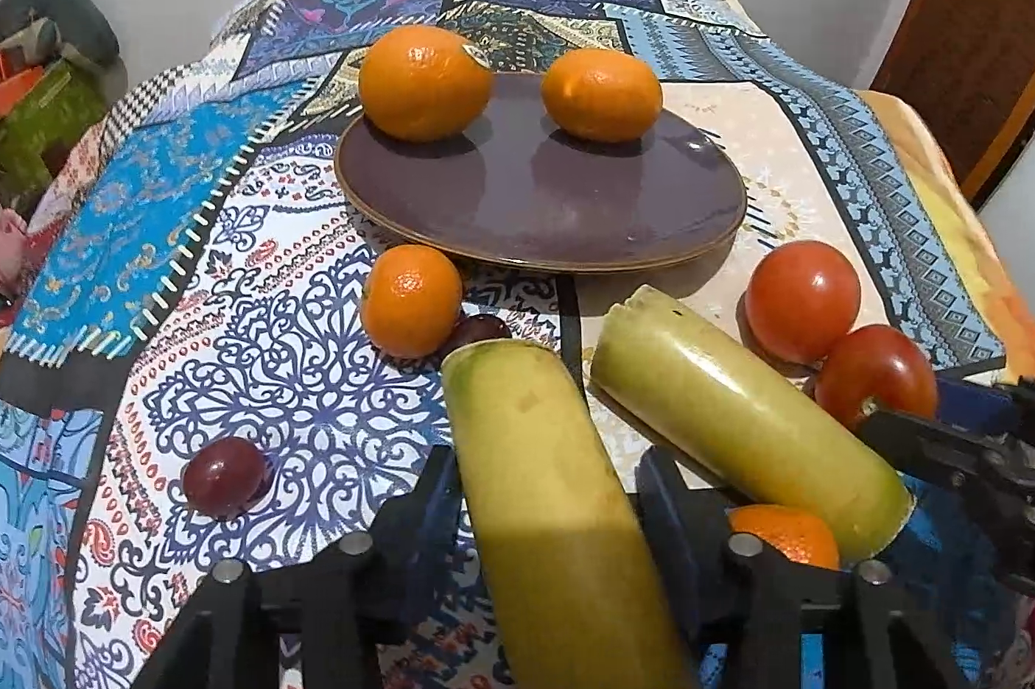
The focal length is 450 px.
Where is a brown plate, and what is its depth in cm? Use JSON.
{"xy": [516, 192], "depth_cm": 19.5}
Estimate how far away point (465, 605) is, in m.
0.094
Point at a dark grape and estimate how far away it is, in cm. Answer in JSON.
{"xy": [226, 474], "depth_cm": 9.5}
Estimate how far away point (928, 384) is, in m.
0.112
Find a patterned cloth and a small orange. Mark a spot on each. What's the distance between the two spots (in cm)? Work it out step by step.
Patterned cloth: at (189, 311), depth: about 14.0 cm
Small orange: at (410, 305), depth: about 12.1 cm
Gap in the image plane: about 10.9 cm
Depth gap = 14.0 - 12.1 = 1.9 cm
Distance = sqrt(gap in the image plane^2 + depth gap^2) = sqrt(10.9^2 + 1.9^2) = 11.1 cm
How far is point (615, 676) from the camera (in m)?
0.060
